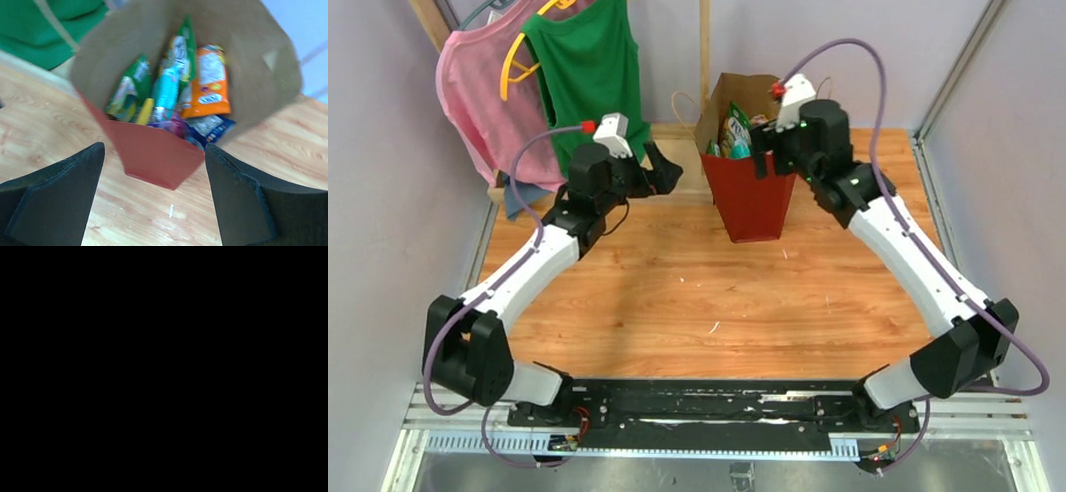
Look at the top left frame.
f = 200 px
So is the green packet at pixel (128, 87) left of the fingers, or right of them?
Left
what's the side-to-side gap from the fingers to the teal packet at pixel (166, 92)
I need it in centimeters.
1.4 cm right
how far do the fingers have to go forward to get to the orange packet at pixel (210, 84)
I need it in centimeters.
22.5 cm
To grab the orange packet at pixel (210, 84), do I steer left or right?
Right
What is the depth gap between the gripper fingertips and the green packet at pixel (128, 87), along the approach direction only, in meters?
0.186 m
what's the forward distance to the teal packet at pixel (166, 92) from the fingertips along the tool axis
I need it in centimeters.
17.7 cm
